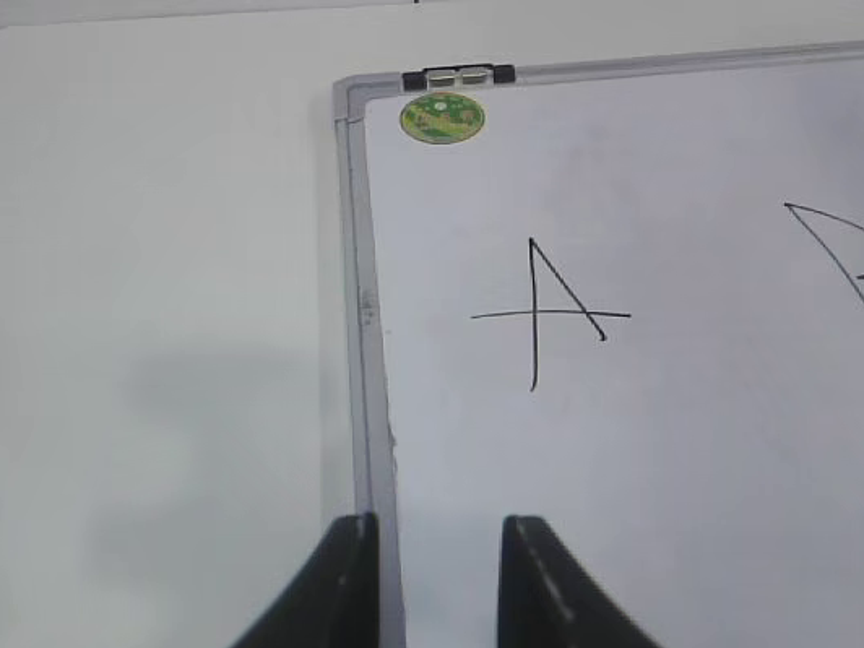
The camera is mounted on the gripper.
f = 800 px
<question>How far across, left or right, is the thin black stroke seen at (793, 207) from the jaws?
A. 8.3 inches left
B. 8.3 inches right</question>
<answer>B</answer>
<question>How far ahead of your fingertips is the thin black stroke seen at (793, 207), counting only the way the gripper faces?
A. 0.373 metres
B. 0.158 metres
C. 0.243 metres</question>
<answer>A</answer>
